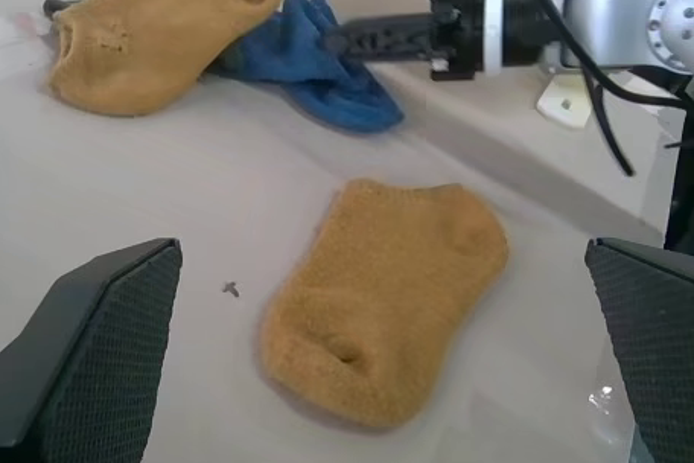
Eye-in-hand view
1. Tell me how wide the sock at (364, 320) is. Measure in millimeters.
Around 74mm across.
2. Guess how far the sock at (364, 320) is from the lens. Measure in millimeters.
Its depth is about 246mm.
